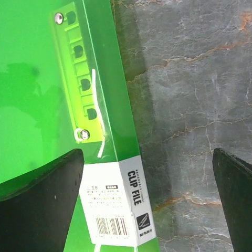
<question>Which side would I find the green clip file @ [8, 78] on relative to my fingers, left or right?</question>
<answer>left</answer>
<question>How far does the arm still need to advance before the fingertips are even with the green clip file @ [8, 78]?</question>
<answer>0.08m</answer>
